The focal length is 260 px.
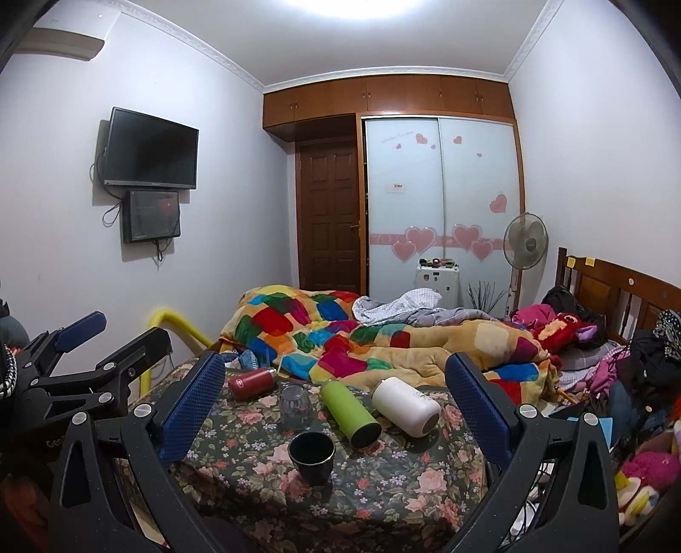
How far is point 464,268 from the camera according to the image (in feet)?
7.01

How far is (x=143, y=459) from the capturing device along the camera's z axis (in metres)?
0.05

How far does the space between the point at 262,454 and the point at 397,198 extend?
221.3 cm

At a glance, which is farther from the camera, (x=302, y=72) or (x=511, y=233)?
(x=302, y=72)

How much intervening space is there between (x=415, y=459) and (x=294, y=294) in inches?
40.87

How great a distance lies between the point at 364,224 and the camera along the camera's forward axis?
7.575 feet

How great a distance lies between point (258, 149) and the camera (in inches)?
92.30

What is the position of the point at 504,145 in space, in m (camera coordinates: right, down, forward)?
(1.561, -1.230, 1.777)

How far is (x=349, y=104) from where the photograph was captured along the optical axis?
2.07m

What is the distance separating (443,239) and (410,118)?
115.5 cm

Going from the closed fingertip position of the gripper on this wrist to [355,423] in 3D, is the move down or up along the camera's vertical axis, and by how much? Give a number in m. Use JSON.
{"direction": "down", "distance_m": 0.221}

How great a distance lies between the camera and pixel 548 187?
1.35m

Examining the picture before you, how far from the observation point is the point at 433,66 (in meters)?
1.69

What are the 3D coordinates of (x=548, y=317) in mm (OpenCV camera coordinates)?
(1155, 196, 1041)

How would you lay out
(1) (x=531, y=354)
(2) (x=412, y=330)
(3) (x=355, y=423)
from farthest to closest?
(2) (x=412, y=330) → (1) (x=531, y=354) → (3) (x=355, y=423)

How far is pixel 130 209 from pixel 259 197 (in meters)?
1.54

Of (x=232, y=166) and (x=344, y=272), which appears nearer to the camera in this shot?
(x=232, y=166)

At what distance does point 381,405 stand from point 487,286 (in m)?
2.08

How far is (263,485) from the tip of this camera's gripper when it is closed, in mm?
396

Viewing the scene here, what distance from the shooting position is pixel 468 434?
46.0cm

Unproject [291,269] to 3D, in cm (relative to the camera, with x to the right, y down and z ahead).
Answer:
(-50.4, -14.6, 327.1)

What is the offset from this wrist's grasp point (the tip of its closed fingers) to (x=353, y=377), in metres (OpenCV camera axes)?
(0.064, 0.263, 0.647)

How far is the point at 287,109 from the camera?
87.93 inches

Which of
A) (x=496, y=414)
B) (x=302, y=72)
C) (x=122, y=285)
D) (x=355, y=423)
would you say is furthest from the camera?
(x=302, y=72)

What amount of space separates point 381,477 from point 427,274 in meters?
1.77

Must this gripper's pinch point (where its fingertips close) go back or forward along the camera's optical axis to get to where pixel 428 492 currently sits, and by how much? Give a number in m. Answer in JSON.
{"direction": "forward", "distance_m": 0.173}

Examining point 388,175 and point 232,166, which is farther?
point 388,175
